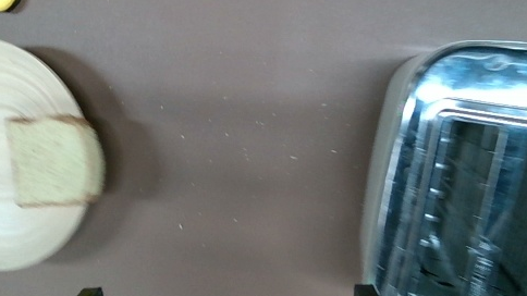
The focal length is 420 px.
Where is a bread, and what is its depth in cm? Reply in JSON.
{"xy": [57, 160], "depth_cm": 52.8}
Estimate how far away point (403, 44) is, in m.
0.458
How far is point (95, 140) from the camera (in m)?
0.525
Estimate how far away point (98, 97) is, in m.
0.552
